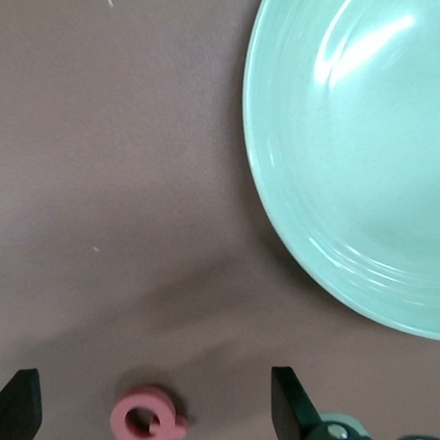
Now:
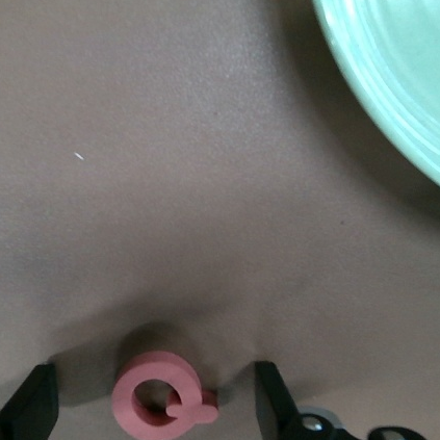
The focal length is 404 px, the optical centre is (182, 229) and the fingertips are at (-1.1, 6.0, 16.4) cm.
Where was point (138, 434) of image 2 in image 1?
out of view
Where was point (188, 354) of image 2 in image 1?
[167, 389]
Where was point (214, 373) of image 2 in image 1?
[185, 404]
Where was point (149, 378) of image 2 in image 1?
[139, 405]
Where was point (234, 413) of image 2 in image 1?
[198, 433]
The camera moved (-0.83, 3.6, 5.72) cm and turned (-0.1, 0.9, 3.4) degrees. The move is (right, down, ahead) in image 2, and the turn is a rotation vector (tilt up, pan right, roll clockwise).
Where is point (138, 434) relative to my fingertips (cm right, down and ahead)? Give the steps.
Same point in image 1: out of view, so can't triangulate
Depth ~ 14.9 cm
Right of the camera = (x - centre x) * depth / focal length = (138 - 182) * 14.9 / 404 = -1.6 cm
Down from the camera = (y - centre y) * depth / focal length = (434 - 229) * 14.9 / 404 = 7.6 cm
From the fingertips = (right, down, depth) - fingertips = (-1.6, 7.6, 14.9) - (-1.1, 6.0, 16.4) = (-0.5, 1.6, -1.5) cm
Would closing now pinch that exact spot? maybe
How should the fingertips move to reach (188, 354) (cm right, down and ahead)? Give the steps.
Same point in image 1: (167, 389)
Lens distortion: small
With the camera's turn undone = (167, 389) rotated by (0.1, -0.9, -3.4) degrees = (170, 389)
Shift in y = 389 - 354 = 35 px
Pixels from centre = 389 - 229 = 160 px
Depth = (focal length * move down - pixels from centre * move ahead) / shift = (404 * 3.6 - 160 * 5.72) / 35 = (1454.4 - 915.2) / 35 = 539.2 / 35 = 15.4 cm
Right of the camera = (x - centre x) * depth / focal length = (188 - 182) * 15.4 / 404 = 0.2 cm
Down from the camera = (y - centre y) * depth / focal length = (354 - 229) * 15.4 / 404 = 4.8 cm
From the fingertips = (right, down, depth) - fingertips = (0.2, 4.8, 15.4) - (-1.1, 6.0, 16.4) = (1.3, -1.2, -1.0) cm
Would closing now pinch that exact spot? maybe
